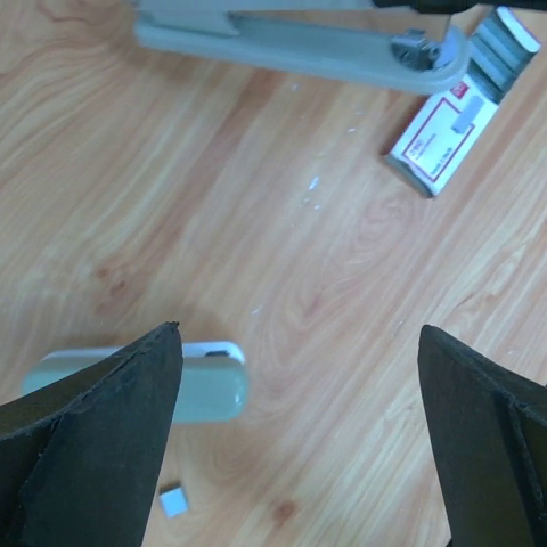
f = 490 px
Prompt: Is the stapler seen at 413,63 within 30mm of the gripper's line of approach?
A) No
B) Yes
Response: A

